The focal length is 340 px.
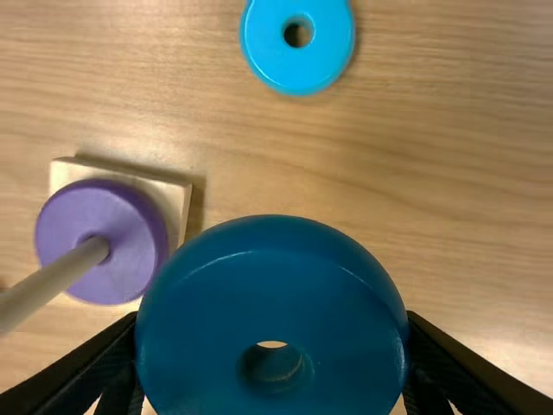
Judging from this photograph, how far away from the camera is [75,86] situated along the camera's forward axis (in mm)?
206

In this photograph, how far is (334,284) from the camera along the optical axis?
70 mm

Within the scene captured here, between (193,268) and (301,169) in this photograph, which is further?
(301,169)

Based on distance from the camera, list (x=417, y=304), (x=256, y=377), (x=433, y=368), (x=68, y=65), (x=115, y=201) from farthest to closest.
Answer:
(x=417, y=304) > (x=68, y=65) > (x=115, y=201) > (x=256, y=377) > (x=433, y=368)

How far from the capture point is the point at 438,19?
7.43 inches

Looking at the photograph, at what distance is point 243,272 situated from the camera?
6.9 centimetres

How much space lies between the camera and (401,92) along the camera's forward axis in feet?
0.654

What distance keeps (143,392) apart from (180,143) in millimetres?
161

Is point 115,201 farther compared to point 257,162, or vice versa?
point 257,162

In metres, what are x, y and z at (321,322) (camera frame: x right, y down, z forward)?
(0.011, 0.024, 0.072)

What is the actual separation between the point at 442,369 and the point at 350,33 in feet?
0.552

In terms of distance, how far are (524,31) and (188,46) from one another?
0.632 feet

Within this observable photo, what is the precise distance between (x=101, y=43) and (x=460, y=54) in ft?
0.695

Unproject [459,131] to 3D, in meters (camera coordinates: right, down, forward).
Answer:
(0.115, -0.047, 0.204)

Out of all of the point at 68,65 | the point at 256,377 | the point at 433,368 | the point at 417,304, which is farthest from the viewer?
the point at 417,304

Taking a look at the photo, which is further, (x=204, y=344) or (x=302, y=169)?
(x=302, y=169)

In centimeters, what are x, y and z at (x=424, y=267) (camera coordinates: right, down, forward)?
(10.5, 4.0, 22.8)

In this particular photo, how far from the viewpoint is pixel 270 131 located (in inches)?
8.21

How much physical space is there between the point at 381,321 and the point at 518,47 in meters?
0.205

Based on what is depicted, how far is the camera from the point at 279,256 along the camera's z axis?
6.8 cm

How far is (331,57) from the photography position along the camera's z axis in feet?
0.586

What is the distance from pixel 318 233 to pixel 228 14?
171 millimetres

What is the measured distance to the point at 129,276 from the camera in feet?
0.629
